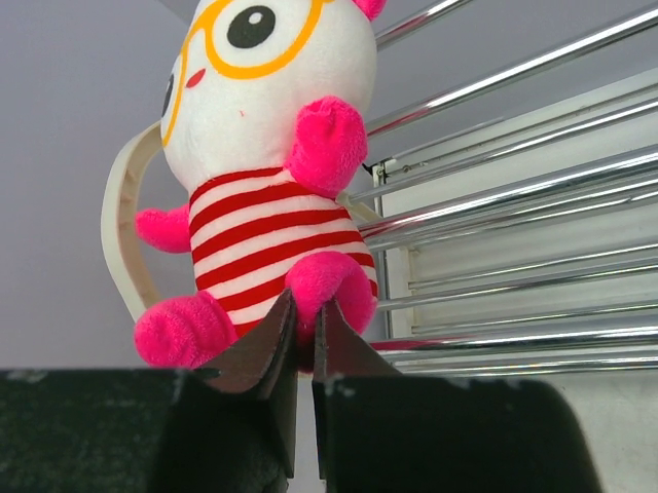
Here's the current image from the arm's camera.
| pixel (x=103, y=277) depth from viewpoint | 260 mm |
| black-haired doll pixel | black-haired doll not found |
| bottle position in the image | no bottle in this image |
| pink doll in view | yes |
